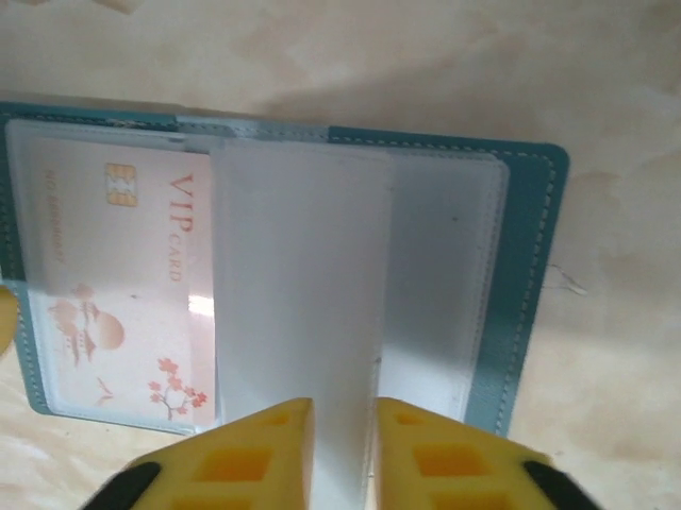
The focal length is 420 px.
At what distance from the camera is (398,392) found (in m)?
0.133

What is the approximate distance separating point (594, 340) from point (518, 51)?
0.084 metres

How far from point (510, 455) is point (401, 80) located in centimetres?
8.9

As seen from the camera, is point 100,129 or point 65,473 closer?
point 100,129

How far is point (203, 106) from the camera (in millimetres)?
115

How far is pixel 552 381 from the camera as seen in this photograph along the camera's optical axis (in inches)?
5.00

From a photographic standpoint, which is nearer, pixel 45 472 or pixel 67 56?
pixel 67 56

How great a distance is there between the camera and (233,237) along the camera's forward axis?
4.50 inches

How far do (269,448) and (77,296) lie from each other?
0.318 feet

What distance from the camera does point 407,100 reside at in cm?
10.9

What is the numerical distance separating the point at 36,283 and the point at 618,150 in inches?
6.88

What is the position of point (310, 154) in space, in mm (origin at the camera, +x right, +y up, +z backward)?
(-8, 27, -107)

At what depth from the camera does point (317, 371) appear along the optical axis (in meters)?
0.115

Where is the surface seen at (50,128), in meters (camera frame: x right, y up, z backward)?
(-0.084, 0.038, -0.120)

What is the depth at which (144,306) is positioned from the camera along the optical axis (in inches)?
5.02

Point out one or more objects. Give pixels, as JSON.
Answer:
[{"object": "clear sleeve leaf", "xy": [298, 266]}]

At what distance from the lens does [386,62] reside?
0.107 meters

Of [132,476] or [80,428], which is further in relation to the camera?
[80,428]
